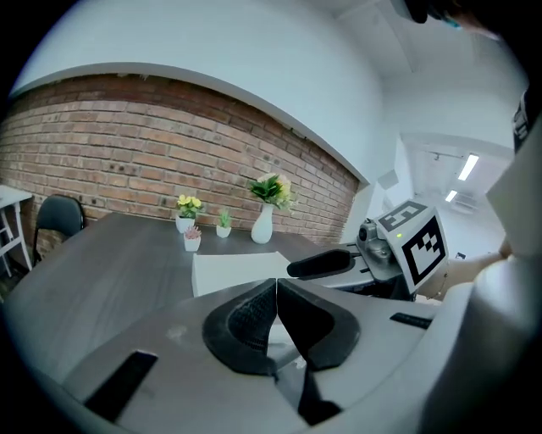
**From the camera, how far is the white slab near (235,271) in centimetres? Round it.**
About 26 centimeters

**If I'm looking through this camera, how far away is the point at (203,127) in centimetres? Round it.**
About 49 centimeters

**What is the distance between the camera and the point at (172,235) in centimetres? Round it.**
About 43 centimeters

